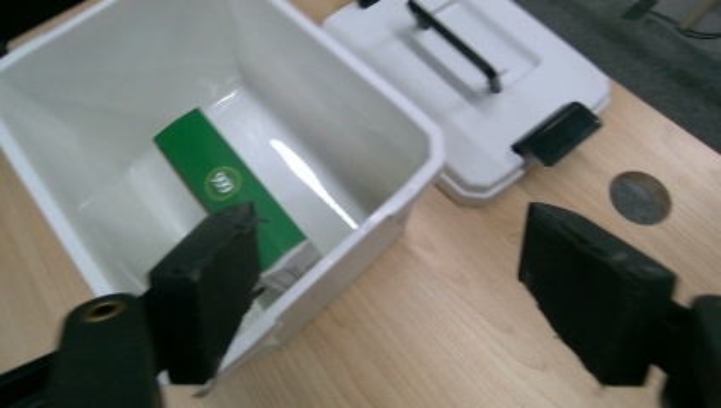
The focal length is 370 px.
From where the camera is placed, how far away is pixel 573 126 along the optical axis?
290mm

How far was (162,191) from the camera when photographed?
325mm

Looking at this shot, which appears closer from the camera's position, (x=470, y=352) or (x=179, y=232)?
(x=470, y=352)

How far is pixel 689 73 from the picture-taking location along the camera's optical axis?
1093mm

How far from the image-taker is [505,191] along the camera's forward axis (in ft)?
1.03

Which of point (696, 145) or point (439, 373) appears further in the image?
point (696, 145)

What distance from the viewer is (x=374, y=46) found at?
34.3cm

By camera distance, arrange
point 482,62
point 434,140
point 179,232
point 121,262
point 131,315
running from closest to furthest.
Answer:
point 131,315, point 434,140, point 121,262, point 482,62, point 179,232

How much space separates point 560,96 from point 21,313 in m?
0.48

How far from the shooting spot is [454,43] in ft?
0.98

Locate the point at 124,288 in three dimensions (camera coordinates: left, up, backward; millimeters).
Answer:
(122, -44, -191)

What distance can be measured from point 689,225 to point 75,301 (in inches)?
19.68

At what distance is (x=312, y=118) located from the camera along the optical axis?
30.0 centimetres

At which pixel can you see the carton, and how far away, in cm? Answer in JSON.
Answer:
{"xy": [230, 192], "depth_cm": 16.6}

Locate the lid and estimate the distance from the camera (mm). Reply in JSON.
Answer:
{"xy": [476, 94], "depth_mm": 318}

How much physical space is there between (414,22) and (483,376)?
0.31 metres

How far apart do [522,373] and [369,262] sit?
135mm

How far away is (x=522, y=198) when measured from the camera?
1.022ft

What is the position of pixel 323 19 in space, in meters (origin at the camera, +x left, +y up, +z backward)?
(0.038, 0.196, -0.392)
